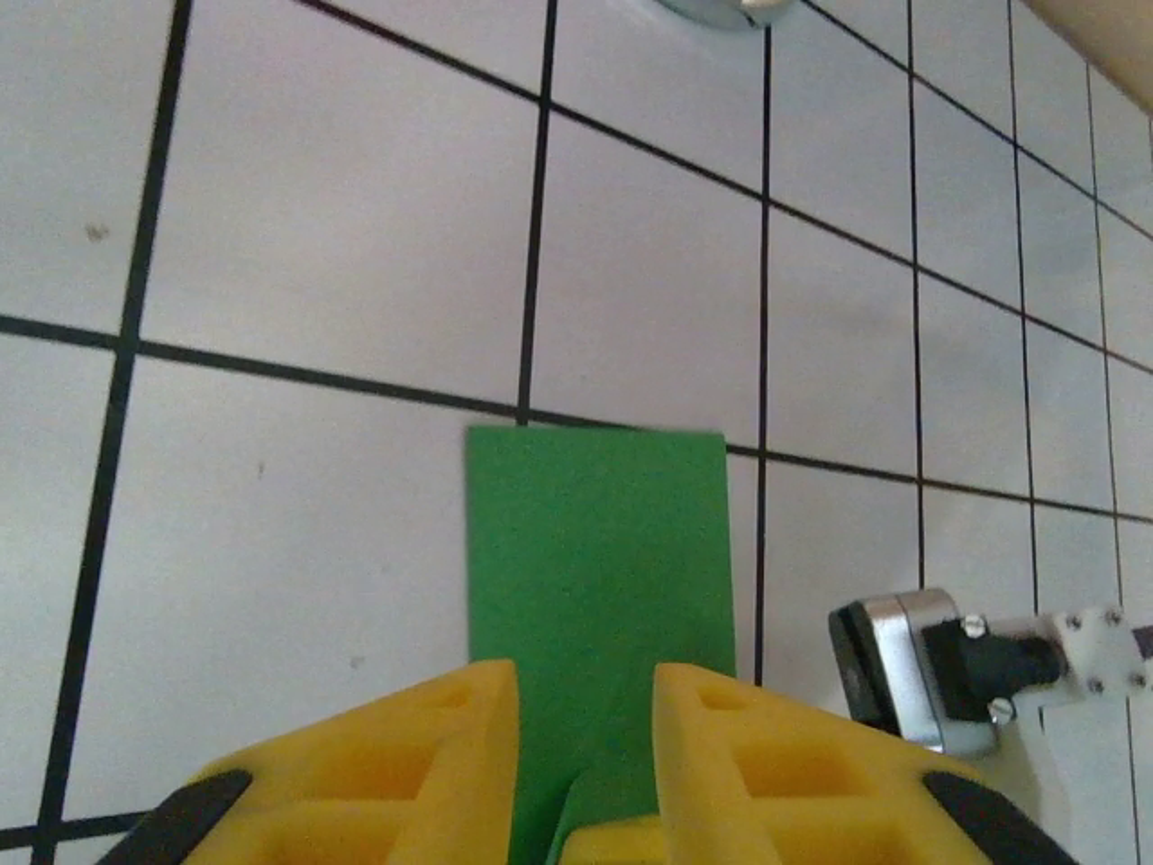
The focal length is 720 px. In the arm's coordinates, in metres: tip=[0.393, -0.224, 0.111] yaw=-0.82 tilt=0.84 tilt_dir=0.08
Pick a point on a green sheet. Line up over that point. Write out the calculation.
Green sheet: at (599, 527)
Where the gripper would land: (350, 627)
Error right in the image ≈ 0.075 m
Error up in the image ≈ 0.026 m
Image right, in the arm's axes = (cos(yaw), sin(yaw)) = (cos(-0.82), sin(-0.82)) = (0.682, -0.731)
Image up, in the arm's axes = (-sin(yaw), cos(yaw)) = (0.731, 0.682)
Move = error right × image right + error up × image up = 0.075 × (0.682, -0.731) + 0.026 × (0.731, 0.682) = (0.070, -0.037) m
Target = tip + move = (0.393, -0.224) + (0.070, -0.037) = (0.463, -0.261) m
Distance to move = √(0.070² + (-0.037)²) = 0.079 m
Lined up before moving (within 0.02 m)? 0.079 ≥ 0.02, so no
